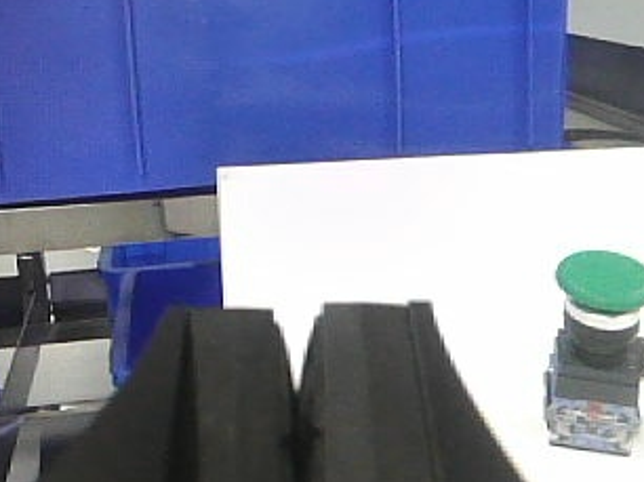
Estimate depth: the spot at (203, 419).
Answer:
0.098 metres.
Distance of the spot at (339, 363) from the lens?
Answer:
0.102 metres.
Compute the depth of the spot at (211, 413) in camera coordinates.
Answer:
0.099 metres.
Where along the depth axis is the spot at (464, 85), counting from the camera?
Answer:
0.750 metres.
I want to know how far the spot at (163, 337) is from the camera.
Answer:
0.110 metres.
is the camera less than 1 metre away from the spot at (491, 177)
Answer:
Yep.
